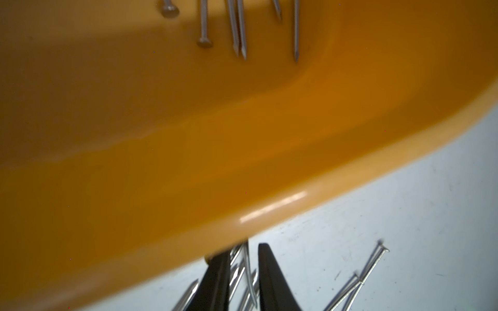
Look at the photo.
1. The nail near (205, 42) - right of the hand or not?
No
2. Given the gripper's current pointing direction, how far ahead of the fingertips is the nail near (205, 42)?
Looks like 24 millimeters.
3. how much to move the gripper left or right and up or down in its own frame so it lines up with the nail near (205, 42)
It's 18 millimeters to the left and 93 millimeters up.
